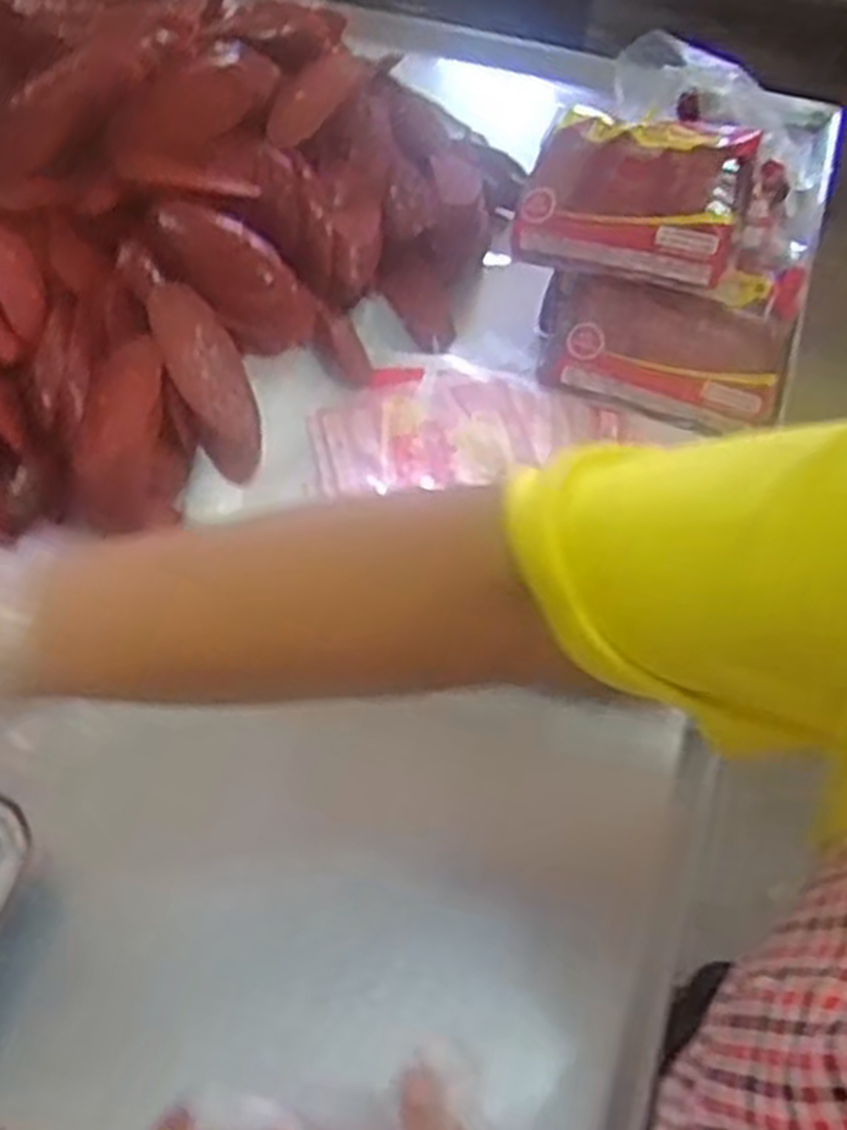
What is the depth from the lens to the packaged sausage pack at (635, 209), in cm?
65.1
